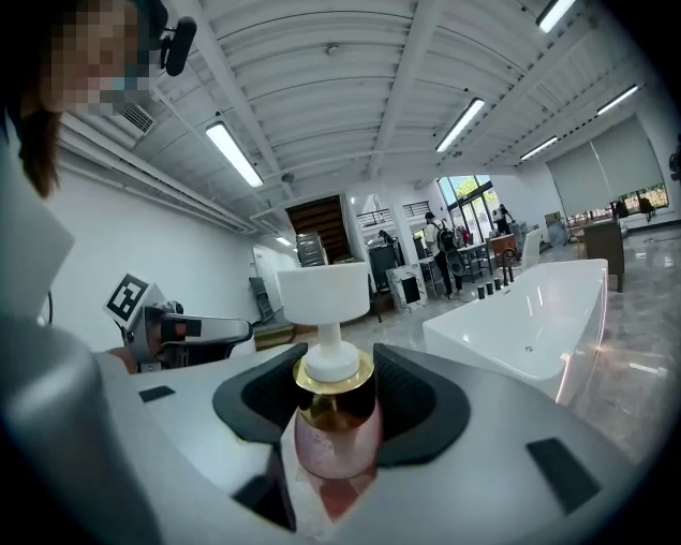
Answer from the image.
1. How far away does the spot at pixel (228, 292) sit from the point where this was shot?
approx. 2.81 m
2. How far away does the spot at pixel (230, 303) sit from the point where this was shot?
approx. 2.75 m
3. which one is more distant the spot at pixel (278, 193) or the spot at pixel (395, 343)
the spot at pixel (278, 193)
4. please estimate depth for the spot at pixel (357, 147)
approx. 2.26 m
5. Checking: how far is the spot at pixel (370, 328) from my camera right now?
approx. 2.49 m
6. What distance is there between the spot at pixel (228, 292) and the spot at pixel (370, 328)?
approx. 2.72 m
